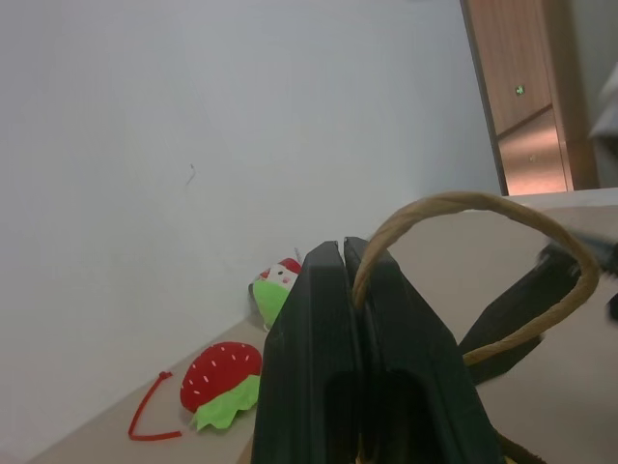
> What is the distance between the camera and the strawberry plush at x=220, y=380, in cm? If something is missing from the image, reply 'unknown'.
40.9 cm
> Find a green-and-white toy. Give the pixel, then the depth in cm. If something is missing from the image, reply 'unknown'.
x=275, y=286, 54.9 cm
> Does the spot at pixel x=358, y=113 appear deeper in the image than the spot at pixel x=192, y=400?
yes
